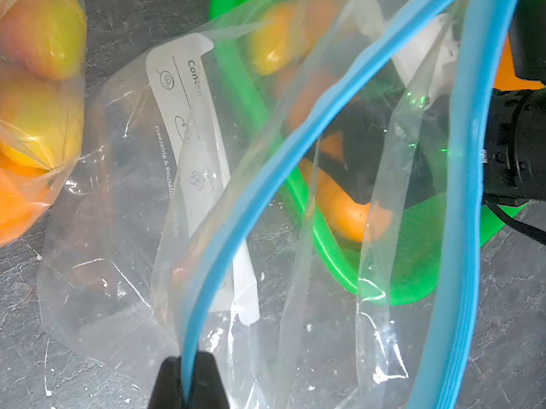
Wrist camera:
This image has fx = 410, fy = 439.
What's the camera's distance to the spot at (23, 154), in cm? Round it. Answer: 21 centimetres, roughly.
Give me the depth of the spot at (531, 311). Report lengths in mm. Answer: Around 518 millimetres.
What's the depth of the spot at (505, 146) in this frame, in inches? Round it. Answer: 10 inches.
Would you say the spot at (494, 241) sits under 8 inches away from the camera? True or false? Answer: False
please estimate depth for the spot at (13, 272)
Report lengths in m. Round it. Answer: I'd say 0.29 metres.
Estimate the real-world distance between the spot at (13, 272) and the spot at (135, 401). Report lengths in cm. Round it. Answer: Just about 14 centimetres.
